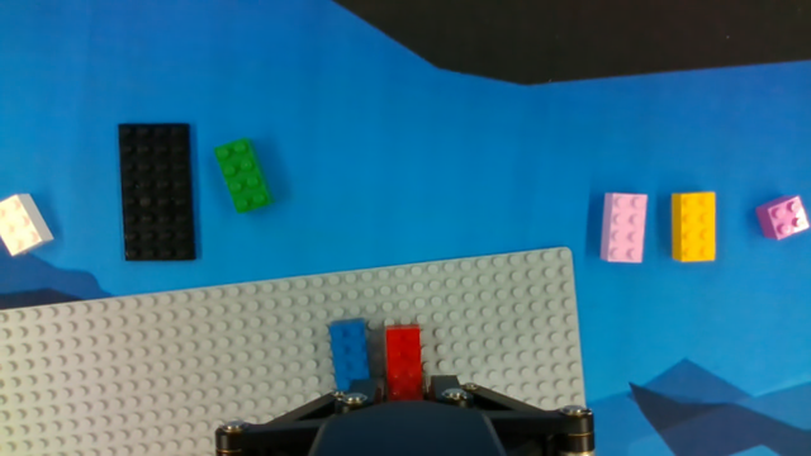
Prompt: Need depth of the pink brick located at column 624, row 210 from the camera. (Unit: centimetres) Leave out the unit.
Response: 26.9

Prompt: Can you estimate how wide the pink brick located at column 624, row 210 actually is? (Unit: centimetres) Leave out the unit.
Response: 1.9

Prompt: How wide must the gripper open to fit around the small green studded brick located at column 251, row 196? (Unit: centimetres) Leave out the unit.
Response: 1.6

Prompt: Can you tell how far the small green studded brick located at column 251, row 196 is from the camera? (Unit: centimetres) Leave out the unit.
Response: 26.6

Prompt: What's the z-distance of the blue brick located at column 347, row 329 from the camera? (Unit: centimetres) Leave out the unit.
Response: 26.8

Prompt: wondering how long the small green studded brick located at column 251, row 196 is
(Unit: centimetres) Leave out the unit.
Response: 3.2

